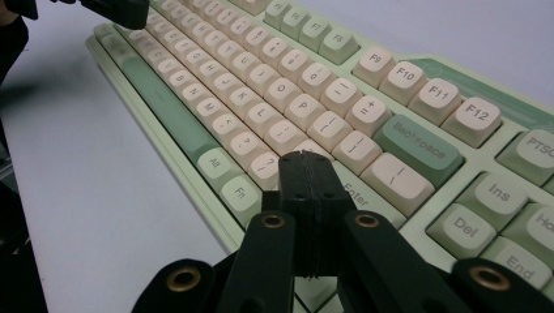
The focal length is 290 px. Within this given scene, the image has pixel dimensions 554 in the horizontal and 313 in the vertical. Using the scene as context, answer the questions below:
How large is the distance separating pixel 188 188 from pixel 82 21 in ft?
0.972

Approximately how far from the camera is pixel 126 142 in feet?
0.679

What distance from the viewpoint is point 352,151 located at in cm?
13.5

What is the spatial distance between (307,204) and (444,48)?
190 mm

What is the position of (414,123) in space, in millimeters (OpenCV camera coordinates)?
(64, -15, 132)

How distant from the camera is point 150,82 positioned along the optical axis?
0.194 meters

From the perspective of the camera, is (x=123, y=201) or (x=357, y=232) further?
(x=123, y=201)

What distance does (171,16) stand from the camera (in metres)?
0.233

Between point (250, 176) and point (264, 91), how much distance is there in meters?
0.056

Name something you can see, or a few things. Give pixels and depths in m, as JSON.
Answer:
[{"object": "keyboard", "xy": [420, 146], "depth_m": 0.126}]

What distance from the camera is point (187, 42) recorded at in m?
0.208

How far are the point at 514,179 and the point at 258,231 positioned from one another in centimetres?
11.5

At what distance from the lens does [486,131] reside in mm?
124

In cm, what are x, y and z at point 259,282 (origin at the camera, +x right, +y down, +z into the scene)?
(-0.3, 2.2, 5.0)

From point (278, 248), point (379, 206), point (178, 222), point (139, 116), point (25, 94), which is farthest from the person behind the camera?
point (25, 94)

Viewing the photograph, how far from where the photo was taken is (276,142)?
147 millimetres

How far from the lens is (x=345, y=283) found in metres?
0.068

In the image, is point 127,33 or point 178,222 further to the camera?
point 127,33
